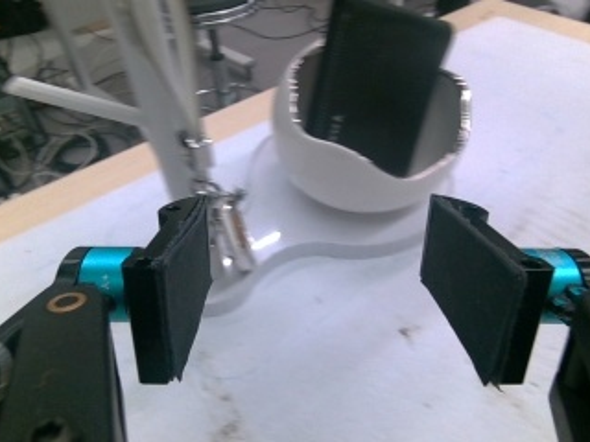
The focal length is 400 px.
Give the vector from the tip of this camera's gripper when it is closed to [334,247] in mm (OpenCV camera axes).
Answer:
(22, 12, 174)

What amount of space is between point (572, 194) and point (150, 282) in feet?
1.194

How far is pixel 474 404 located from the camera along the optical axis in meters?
0.223

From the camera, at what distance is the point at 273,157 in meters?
0.354

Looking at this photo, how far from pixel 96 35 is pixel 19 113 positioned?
0.995 m

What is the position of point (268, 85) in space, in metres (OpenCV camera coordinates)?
(-0.118, -0.591, 1.742)

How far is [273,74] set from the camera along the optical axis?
1.831 metres

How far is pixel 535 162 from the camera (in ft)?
1.178

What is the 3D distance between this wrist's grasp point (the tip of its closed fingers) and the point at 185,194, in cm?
11.4

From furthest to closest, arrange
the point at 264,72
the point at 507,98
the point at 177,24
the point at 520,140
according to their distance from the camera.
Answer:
1. the point at 264,72
2. the point at 507,98
3. the point at 520,140
4. the point at 177,24

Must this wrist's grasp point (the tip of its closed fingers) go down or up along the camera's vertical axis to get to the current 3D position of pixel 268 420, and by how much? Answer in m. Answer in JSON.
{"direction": "down", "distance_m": 0.102}

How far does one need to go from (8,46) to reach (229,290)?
8.311 feet

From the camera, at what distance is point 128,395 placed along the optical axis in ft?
0.749

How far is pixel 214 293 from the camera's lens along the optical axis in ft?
0.849

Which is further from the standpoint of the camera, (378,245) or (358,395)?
(378,245)

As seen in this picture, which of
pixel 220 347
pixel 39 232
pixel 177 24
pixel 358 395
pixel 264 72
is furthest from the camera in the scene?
pixel 264 72

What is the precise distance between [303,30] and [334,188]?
7.093 ft

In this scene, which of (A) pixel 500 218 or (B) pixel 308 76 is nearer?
(B) pixel 308 76

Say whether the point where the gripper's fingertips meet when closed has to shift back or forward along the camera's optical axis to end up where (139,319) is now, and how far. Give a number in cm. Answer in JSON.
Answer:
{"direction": "back", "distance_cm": 3.8}

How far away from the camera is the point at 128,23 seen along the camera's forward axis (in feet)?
0.497

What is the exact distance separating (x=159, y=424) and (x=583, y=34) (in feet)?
2.199

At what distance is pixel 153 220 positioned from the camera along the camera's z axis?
1.054 feet

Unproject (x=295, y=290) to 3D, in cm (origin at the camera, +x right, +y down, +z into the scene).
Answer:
(0.0, 4.7, 27.4)

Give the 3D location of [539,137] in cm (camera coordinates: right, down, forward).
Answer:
(23.1, -8.0, 38.5)

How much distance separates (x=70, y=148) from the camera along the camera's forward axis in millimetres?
1436

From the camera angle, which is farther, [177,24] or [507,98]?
[507,98]

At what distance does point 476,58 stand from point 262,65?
1548 millimetres
